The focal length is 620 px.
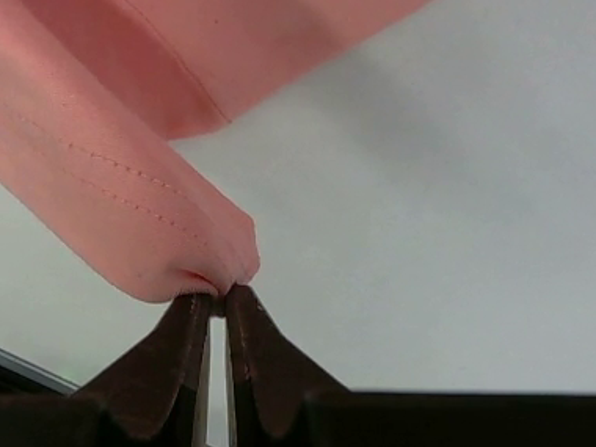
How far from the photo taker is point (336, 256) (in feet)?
0.945

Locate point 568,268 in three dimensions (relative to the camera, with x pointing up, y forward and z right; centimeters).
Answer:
(-2.2, 31.6, 12.9)

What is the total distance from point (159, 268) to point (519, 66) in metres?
0.162

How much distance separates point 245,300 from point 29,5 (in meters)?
0.135

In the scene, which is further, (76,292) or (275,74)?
(76,292)

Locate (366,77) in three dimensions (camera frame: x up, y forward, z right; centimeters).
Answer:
(5.4, 23.3, 2.5)

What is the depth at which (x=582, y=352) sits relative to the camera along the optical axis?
360mm

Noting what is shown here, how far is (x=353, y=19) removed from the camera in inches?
8.51

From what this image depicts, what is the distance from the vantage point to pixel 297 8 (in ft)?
0.691

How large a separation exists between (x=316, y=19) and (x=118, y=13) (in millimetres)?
68

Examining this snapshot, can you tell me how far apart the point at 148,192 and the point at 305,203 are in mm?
124

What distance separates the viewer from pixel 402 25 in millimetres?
222

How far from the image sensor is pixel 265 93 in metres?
0.229

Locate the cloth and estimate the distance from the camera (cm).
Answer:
[160,226], 15.0 cm

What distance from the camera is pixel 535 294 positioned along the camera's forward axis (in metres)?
0.324

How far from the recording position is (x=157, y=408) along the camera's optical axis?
7.4 centimetres

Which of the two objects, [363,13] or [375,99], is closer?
[363,13]
